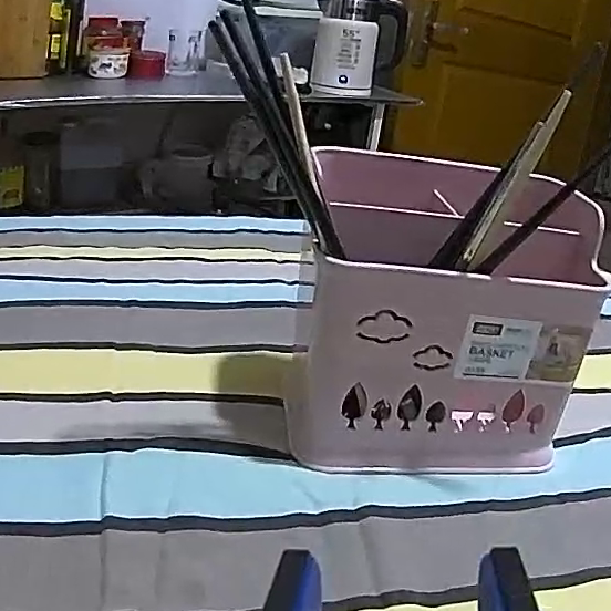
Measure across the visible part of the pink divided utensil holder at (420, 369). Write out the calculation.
Actual size ≈ 14.2 cm
Edge pixels: (303, 305), (589, 340)
Apparent size = √((589 - 303)² + (340 - 305)²) = 288 px
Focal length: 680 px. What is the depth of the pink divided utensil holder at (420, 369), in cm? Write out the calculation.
Distance = focal length · actual size / apparent size = 680 · 14.2 / 288 = 33.5 cm
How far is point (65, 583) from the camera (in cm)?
24.2
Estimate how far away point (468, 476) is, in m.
0.351
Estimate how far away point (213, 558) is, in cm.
27.3
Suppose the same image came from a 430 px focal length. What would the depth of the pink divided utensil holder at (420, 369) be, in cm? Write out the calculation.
Distance = focal length · actual size / apparent size = 430 · 14.2 / 288 = 21.2 cm
